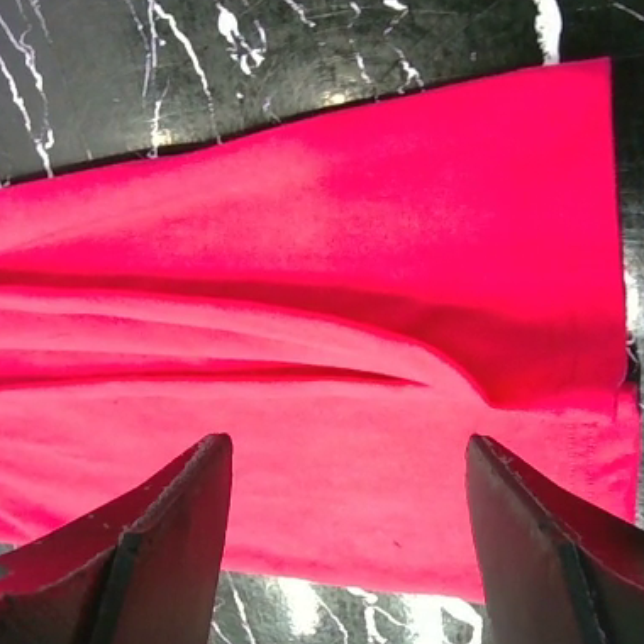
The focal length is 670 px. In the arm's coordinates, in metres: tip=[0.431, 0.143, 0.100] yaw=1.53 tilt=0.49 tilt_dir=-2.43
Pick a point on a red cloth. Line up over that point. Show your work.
Red cloth: pixel (353, 290)
Going straight down, the gripper lands at: (437, 300)
Gap right in the picture ≈ -0.029 m
Gap up in the picture ≈ 0.000 m
Picture right, in the arm's axes = (cos(yaw), sin(yaw)) = (cos(1.53), sin(1.53)) = (0.041, 0.999)
Picture up, in the arm's axes = (-sin(yaw), cos(yaw)) = (-0.999, 0.041)
Move = gap right × picture right + gap up × picture up = -0.029 × (0.041, 0.999) + 0.000 × (-0.999, 0.041) = (-0.001, -0.029) m
Target = tip + move = (0.431, 0.143) + (-0.001, -0.029) = (0.430, 0.114) m
Length of the move = √((-0.001)² + (-0.029)²) = 0.029 m
Lined up before the move (within 0.02 m)? 0.029 ≥ 0.02, so no
